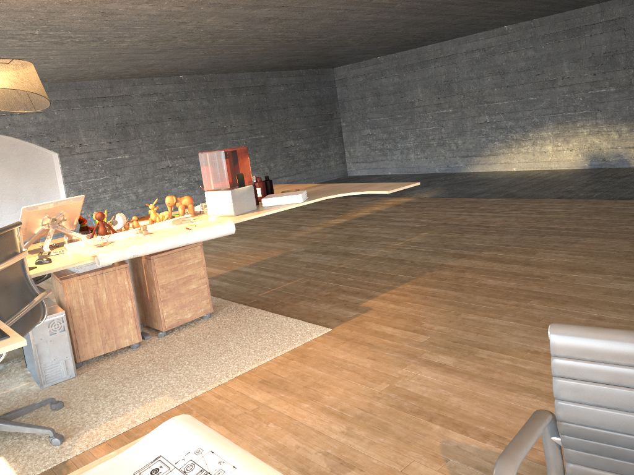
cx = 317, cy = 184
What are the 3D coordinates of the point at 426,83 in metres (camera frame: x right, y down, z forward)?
(2.23, -2.07, 11.15)

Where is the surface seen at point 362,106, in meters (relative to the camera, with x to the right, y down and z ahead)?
(1.04, -1.79, 12.54)

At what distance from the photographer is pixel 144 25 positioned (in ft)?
18.3

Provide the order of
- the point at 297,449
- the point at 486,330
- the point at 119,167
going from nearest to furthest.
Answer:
1. the point at 297,449
2. the point at 486,330
3. the point at 119,167

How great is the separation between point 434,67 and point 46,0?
318 inches

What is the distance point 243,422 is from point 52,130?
771cm

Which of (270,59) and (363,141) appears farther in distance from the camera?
(363,141)

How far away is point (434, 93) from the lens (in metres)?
11.0

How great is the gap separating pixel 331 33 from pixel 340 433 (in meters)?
6.34

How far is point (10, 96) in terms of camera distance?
11.1 ft

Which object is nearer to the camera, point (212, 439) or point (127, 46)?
point (212, 439)

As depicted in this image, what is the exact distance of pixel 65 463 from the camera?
233cm

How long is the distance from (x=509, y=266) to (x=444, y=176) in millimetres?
6559

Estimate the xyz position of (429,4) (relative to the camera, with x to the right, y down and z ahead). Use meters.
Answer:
(1.37, -2.19, 6.64)

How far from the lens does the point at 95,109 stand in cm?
926

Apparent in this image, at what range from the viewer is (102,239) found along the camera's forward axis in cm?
327

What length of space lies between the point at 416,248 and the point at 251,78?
7.26 metres

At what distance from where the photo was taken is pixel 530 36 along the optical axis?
30.8ft

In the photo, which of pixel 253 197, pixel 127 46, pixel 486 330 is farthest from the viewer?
pixel 127 46

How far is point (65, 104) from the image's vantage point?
8947 millimetres

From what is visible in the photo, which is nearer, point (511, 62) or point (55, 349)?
point (55, 349)

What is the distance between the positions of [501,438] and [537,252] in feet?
8.71

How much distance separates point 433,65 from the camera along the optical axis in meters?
10.9
